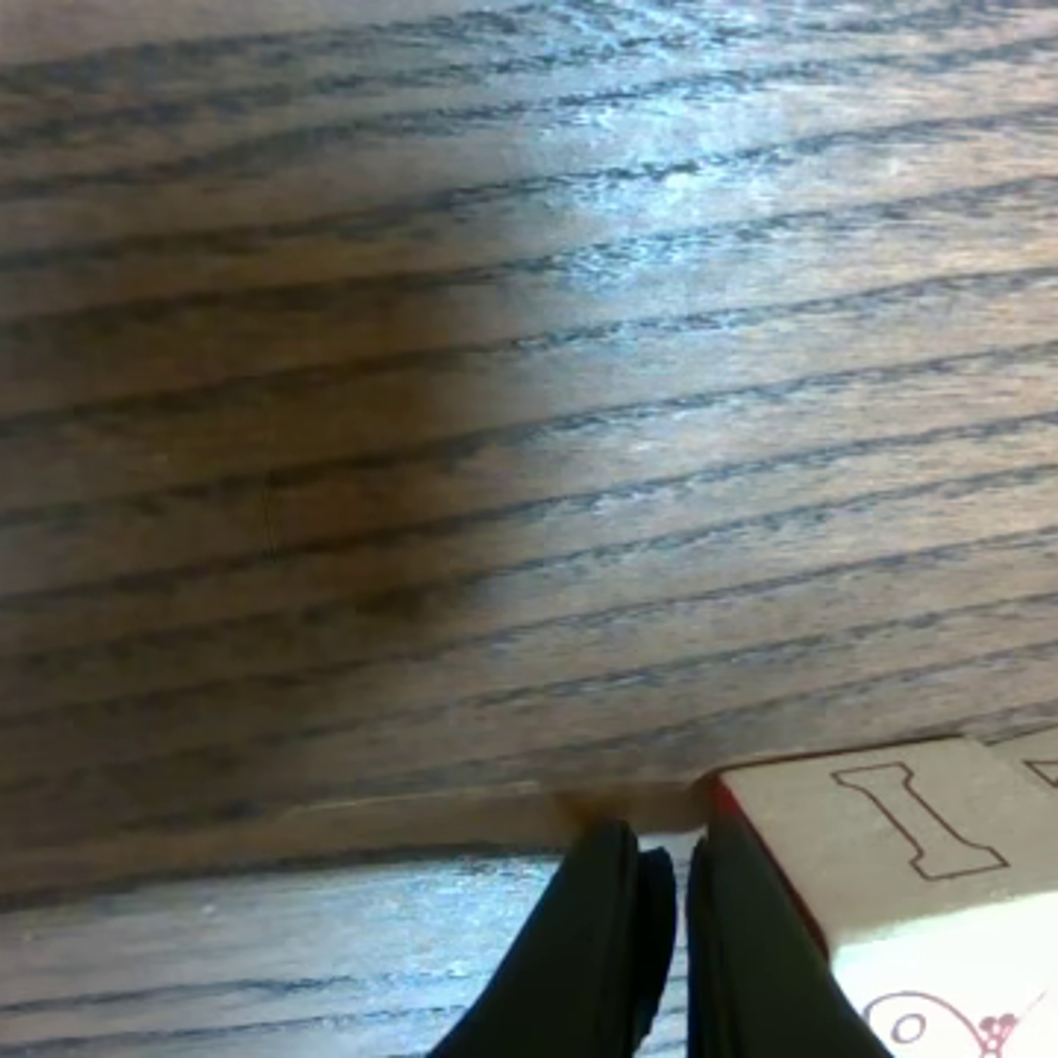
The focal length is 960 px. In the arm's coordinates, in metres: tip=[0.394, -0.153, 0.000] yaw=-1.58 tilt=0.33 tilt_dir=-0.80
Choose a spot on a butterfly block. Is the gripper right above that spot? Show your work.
Butterfly block: pixel (980, 909)
Spot straight below the gripper: (630, 868)
Offset right in the image: about 0.024 m
Offset up in the image: about 0.006 m, ignoring height (the point only appears below the landing spot because of the viewpoint)
Image right, in the arm's axes = (cos(yaw), sin(yaw)) = (cos(-1.58), sin(-1.58)) = (-0.009, -1.000)
Image up, in the arm's axes = (-sin(yaw), cos(yaw)) = (1.000, -0.009)
Move = offset right * image right + offset up * image up = 0.024 * (-0.009, -1.000) + 0.006 * (1.000, -0.009) = (0.006, -0.024) m
Target = tip + move = (0.394, -0.153) + (0.006, -0.024) = (0.400, -0.177) m
Length of the move = sqrt(0.006^2 + (-0.024)^2) = 0.025 m
Lined up (within 0.02 m)? 0.025 >= 0.02, so no
